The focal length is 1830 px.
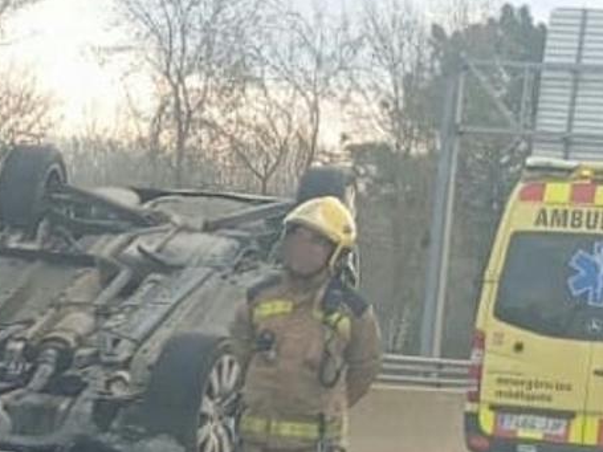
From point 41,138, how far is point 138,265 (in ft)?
93.5

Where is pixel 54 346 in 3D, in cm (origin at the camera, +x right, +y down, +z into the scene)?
(-103, 50, 762)

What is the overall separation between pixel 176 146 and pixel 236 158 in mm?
1800

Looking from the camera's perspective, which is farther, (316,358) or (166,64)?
(166,64)

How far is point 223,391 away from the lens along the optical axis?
732cm

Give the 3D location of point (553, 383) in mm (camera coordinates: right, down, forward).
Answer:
(1922, 1204, 14030)

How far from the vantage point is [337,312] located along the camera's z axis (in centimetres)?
666

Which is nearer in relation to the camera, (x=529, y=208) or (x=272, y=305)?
(x=272, y=305)

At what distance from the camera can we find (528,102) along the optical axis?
27.8 m

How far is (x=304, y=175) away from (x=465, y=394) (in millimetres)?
7103

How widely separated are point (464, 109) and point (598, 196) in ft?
61.4

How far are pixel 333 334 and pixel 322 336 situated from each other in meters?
0.04

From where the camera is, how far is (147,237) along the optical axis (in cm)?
881

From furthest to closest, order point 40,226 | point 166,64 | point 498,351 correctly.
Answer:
point 166,64, point 498,351, point 40,226

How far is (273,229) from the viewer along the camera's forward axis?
29.6ft

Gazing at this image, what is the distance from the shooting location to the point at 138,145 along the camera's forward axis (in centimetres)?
4035

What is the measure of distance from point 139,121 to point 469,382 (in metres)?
26.4

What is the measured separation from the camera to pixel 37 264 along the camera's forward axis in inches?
340

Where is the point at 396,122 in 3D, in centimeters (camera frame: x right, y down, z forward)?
(230, -249, 4428)

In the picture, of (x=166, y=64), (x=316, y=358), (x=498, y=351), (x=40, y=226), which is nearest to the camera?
(x=316, y=358)

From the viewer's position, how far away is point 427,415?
15.9 metres

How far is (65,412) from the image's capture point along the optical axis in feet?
23.7
